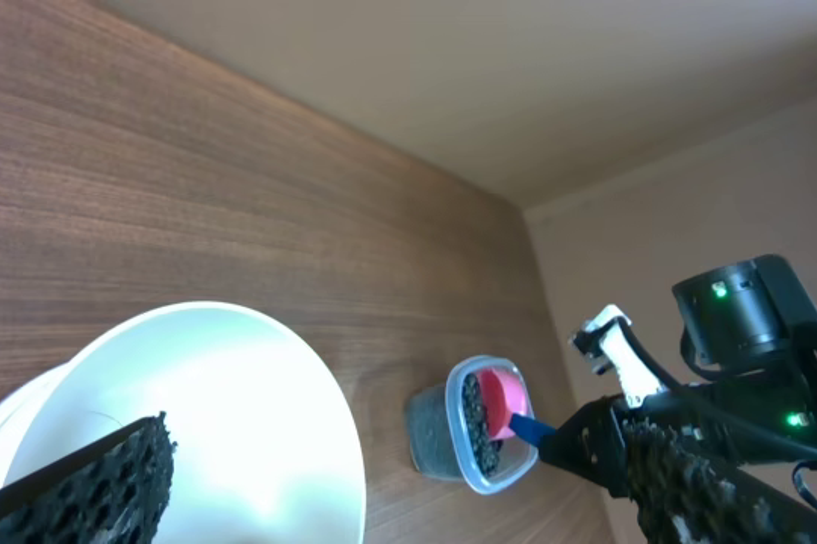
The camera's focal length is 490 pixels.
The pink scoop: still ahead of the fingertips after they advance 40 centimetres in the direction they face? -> Nope.
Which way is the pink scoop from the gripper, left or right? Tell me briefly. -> Confirmed: right.
